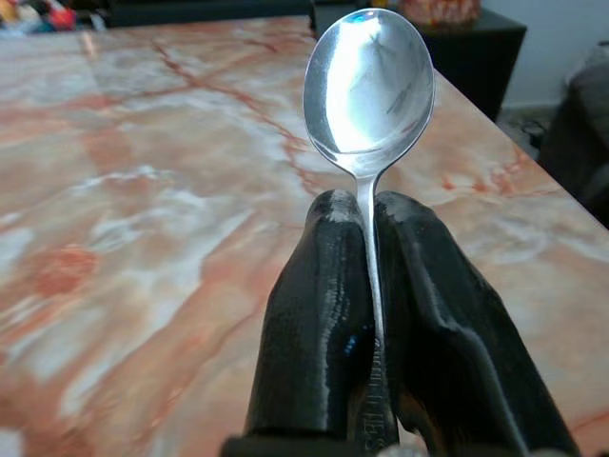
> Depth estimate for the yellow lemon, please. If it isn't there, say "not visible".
not visible
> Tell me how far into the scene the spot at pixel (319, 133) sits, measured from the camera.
Around 12.4 cm.
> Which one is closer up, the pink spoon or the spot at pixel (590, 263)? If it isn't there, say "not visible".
not visible
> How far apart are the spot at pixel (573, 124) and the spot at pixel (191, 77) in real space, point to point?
Around 91.1 cm.
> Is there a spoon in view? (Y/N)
Y.
